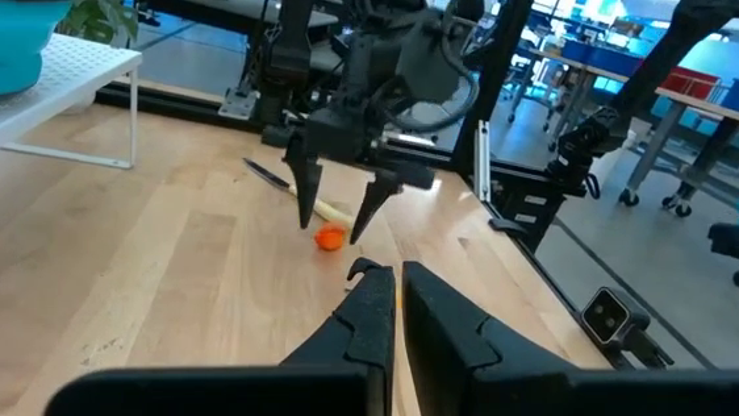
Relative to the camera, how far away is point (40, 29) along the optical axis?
0.23m

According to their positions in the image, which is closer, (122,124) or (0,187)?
(0,187)

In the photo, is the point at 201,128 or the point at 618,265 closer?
the point at 201,128

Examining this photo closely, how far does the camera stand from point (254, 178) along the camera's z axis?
1.868 feet

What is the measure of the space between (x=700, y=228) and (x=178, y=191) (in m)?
4.80

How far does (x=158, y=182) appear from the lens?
493mm

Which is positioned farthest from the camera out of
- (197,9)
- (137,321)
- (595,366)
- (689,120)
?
(689,120)

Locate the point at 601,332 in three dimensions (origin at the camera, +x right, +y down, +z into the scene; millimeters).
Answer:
(232, 124, 432)

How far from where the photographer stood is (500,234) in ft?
2.03

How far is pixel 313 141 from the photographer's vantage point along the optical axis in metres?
0.38

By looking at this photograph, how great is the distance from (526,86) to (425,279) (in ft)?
17.18

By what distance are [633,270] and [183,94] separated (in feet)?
9.69

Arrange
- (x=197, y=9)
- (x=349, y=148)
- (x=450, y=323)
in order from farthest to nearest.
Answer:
1. (x=197, y=9)
2. (x=349, y=148)
3. (x=450, y=323)

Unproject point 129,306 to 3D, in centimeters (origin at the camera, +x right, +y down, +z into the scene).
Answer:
(-18.4, 7.5, 31.9)

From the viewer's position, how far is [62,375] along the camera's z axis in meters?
0.26

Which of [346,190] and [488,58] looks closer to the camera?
[346,190]

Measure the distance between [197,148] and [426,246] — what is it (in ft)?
1.17

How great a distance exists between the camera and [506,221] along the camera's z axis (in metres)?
0.65

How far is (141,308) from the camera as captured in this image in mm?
320

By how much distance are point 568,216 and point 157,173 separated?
3410mm

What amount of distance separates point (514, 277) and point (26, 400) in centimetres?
46.7

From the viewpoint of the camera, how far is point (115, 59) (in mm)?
405

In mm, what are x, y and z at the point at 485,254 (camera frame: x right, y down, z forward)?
(149, 60, 552)
